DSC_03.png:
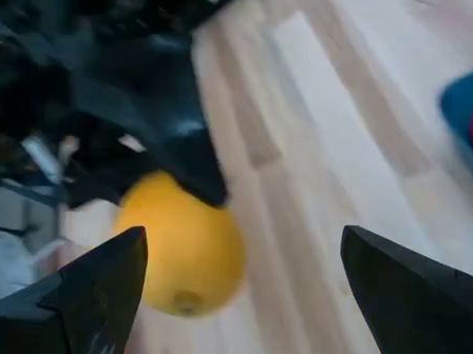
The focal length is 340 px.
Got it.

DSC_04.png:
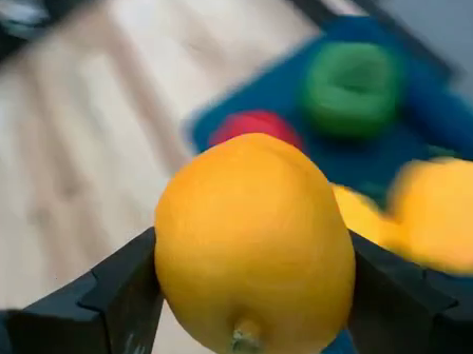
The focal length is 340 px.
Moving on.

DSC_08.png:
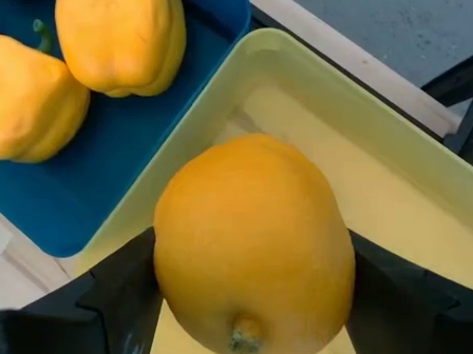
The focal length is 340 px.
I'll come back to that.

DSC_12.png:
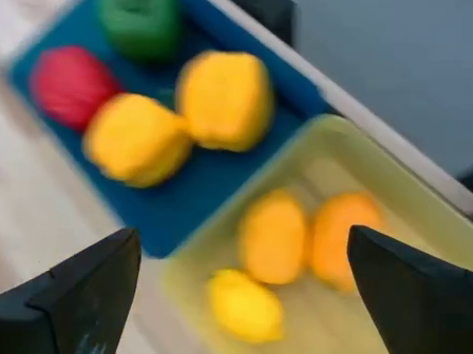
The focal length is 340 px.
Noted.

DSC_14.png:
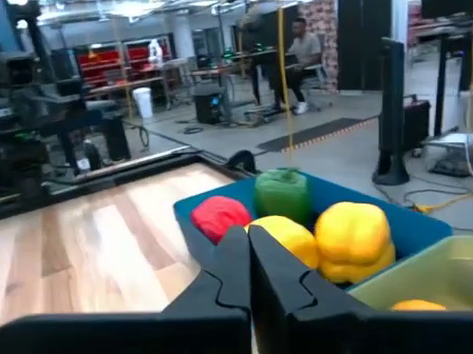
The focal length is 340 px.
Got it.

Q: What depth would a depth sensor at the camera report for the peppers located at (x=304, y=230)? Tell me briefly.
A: I'd say 13.1 inches.
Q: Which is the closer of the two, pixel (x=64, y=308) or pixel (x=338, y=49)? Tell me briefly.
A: Pixel (x=64, y=308) is closer.
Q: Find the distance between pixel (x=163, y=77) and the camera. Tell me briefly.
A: It's about 174.8 inches away.
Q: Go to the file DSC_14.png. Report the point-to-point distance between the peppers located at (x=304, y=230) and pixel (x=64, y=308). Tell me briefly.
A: My estimate is 10.9 inches.
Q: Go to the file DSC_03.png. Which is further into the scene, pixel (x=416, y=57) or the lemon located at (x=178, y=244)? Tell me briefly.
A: That's pixel (x=416, y=57).
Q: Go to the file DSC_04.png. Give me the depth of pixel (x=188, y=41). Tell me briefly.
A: Approximately 18.1 inches.
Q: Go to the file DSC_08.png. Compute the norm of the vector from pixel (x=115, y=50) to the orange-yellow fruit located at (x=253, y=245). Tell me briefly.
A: The distance is about 6.7 inches.
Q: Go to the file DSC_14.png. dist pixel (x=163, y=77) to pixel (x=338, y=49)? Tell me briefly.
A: That's roughly 98.5 inches.
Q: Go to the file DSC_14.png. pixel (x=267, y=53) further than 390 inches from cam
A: No
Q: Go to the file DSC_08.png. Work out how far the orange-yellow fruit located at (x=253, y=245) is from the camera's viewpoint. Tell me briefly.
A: 2.7 inches, roughly.
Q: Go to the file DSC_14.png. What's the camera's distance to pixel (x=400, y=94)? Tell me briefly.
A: It's roughly 90.5 inches from the lens.
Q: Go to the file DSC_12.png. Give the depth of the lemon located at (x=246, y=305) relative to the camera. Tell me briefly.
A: Maybe 9.9 inches.
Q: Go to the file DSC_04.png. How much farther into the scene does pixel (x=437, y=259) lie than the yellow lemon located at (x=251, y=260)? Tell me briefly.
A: Pixel (x=437, y=259) sits 6.5 inches further back.
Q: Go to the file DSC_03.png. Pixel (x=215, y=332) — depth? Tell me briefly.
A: 14.0 inches or so.
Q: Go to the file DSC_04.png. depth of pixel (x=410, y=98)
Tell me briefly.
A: 11.8 inches.
